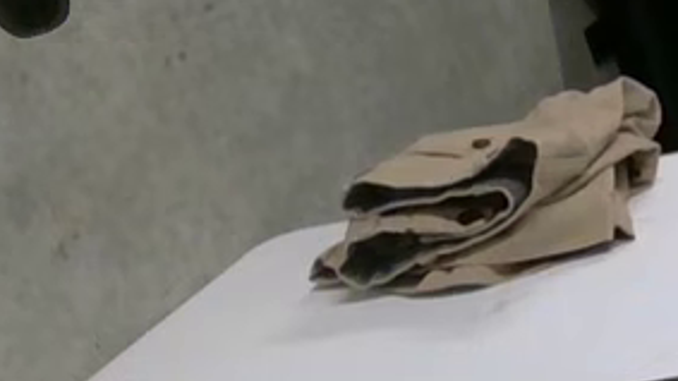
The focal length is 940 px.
wondering how long the towel near (482, 204) is
Answer in m. Tell me briefly. Around 0.27 metres, longest side.
Can you tell how far the towel near (482, 204) is from the camera? Answer in m. Tell me briefly. Roughly 0.66 metres from the viewpoint.
